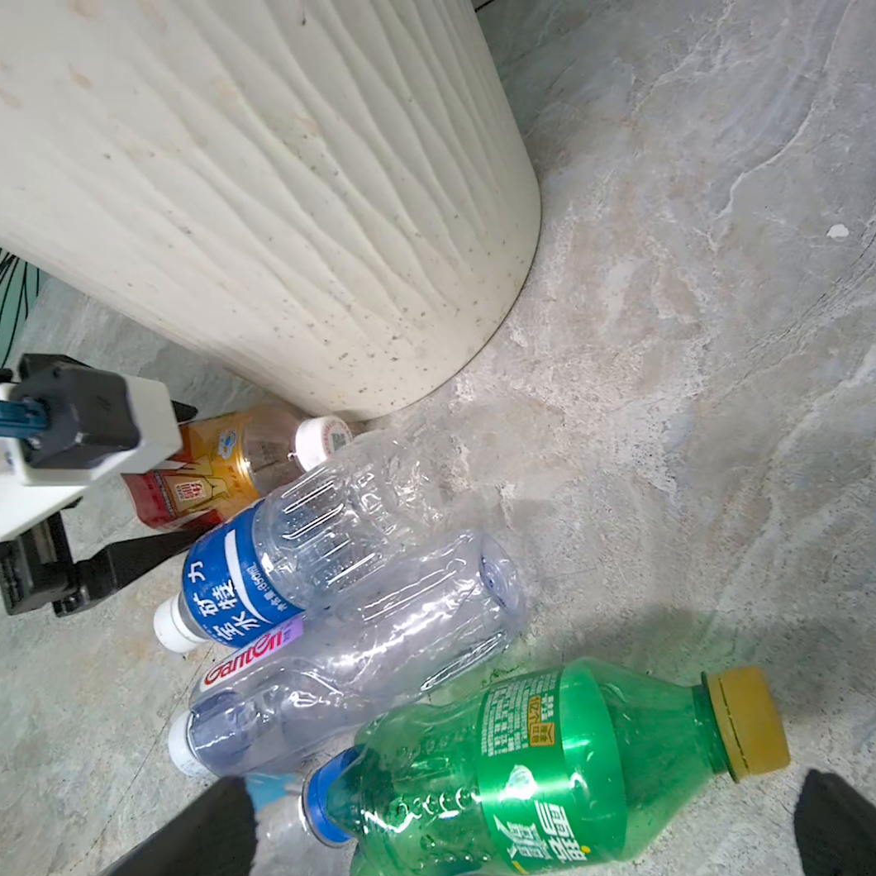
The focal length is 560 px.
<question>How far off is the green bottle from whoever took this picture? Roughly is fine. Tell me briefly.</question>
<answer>Maybe 17 centimetres.</answer>
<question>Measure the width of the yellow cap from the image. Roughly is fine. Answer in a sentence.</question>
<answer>I'd put it at 2 centimetres.</answer>
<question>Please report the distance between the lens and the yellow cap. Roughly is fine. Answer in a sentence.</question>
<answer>It's 17 centimetres away.</answer>
